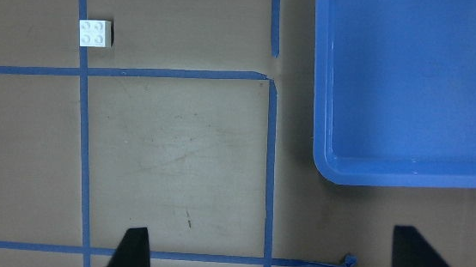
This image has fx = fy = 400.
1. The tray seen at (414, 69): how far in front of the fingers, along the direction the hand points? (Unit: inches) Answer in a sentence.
Looking down the gripper's axis, the fingertips are behind the tray seen at (414, 69) by 12.7 in.
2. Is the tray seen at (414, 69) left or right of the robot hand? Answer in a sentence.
With the gripper as reference, the tray seen at (414, 69) sits to the right.
